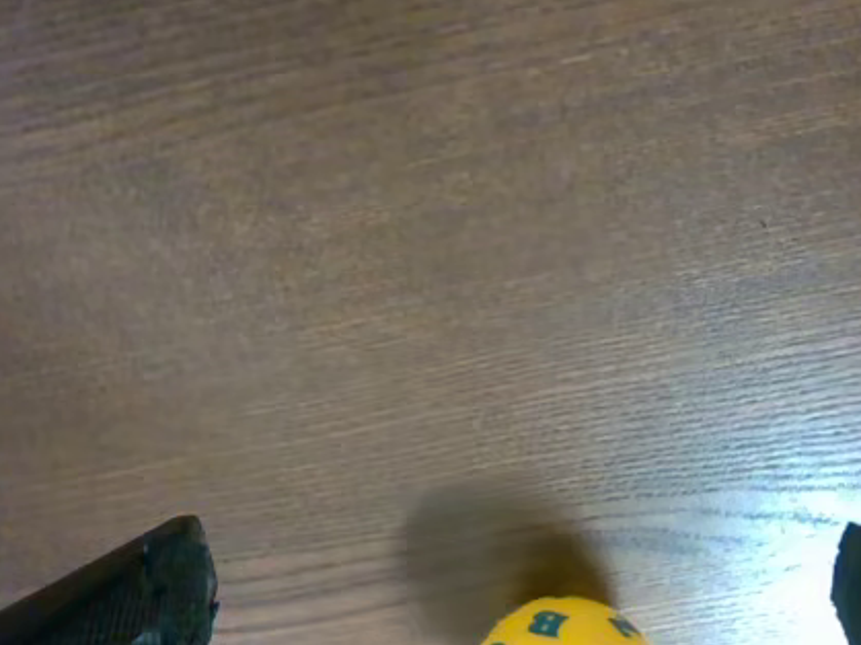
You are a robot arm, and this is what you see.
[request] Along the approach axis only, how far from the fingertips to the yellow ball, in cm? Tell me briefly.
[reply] 6.4 centimeters in the pointing direction.
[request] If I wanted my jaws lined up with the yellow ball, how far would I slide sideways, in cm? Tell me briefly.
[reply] Something like 0.9 centimeters to the right.
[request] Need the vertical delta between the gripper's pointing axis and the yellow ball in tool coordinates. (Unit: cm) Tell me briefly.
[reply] Estimate: 9.7 centimeters down.
